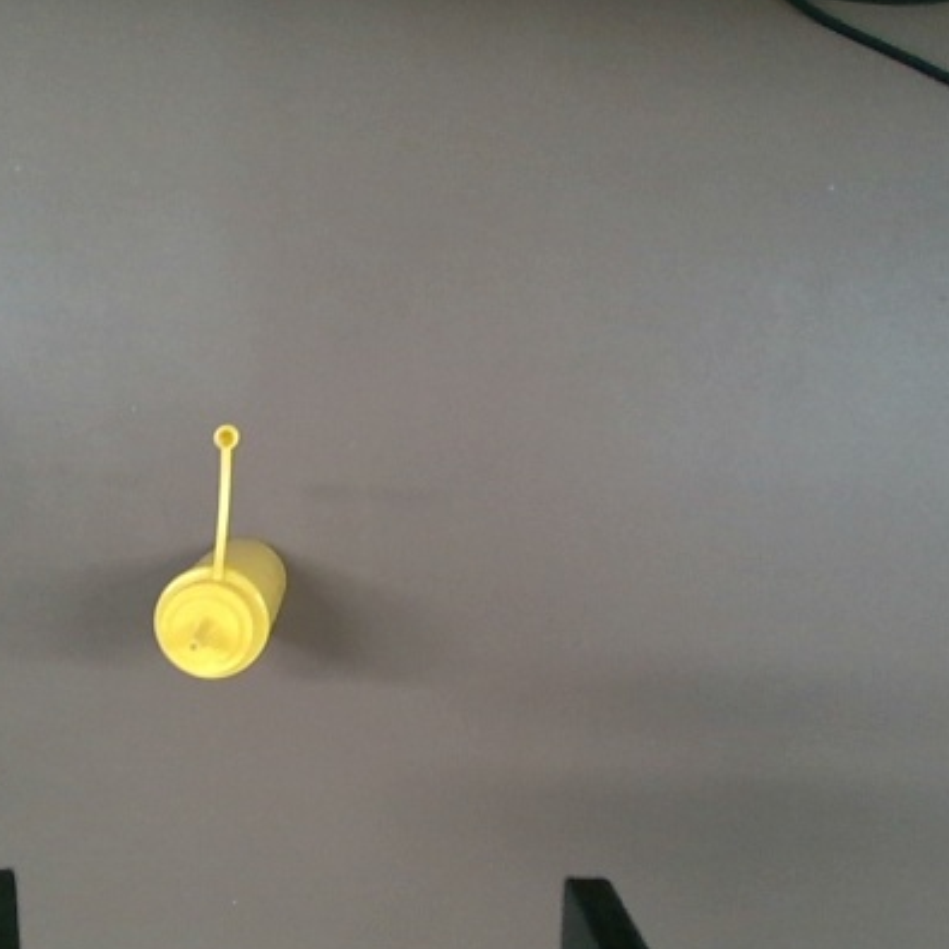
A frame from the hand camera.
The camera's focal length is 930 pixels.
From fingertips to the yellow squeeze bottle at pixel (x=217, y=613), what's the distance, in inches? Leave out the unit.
8.7
